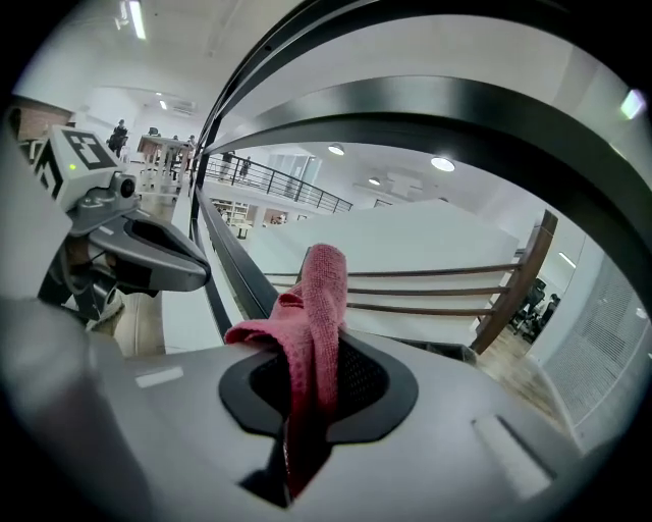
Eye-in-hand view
How do the surface at 390,282 and the surface at 340,195 compare, which is closer to the camera?
The surface at 390,282

Checking: how far is the surface at 438,180 from my camera right now in centimetres?
439 centimeters

What's the camera's distance to the surface at 200,281 in centimetres?
11 centimeters

